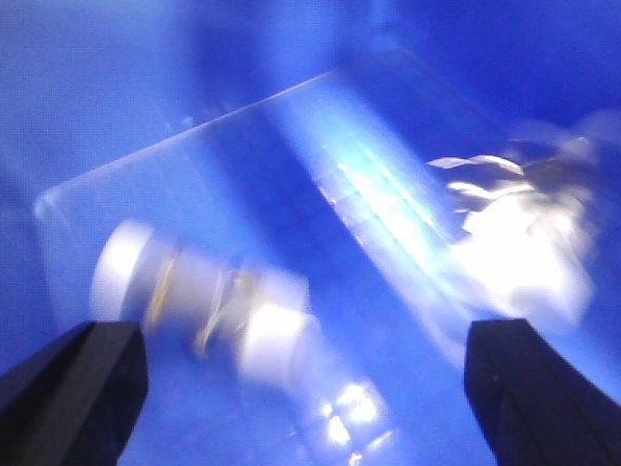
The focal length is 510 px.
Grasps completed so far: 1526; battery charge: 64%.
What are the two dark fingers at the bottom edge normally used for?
Gripping and picking things up

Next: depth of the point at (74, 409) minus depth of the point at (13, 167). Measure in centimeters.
-24.5 centimetres

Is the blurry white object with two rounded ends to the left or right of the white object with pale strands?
To its left

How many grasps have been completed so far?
1526 grasps have been completed so far.

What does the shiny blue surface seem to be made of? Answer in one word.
Plastic

